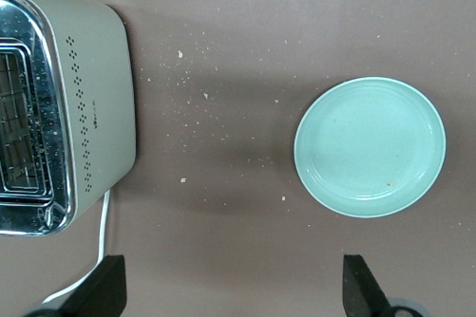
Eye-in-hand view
alignment move for the toaster near (42, 109)? left by 19.2 cm; up by 6.0 cm
How far should I advance the hand so its fingertips are level with the toaster near (42, 109)? 18.3 cm
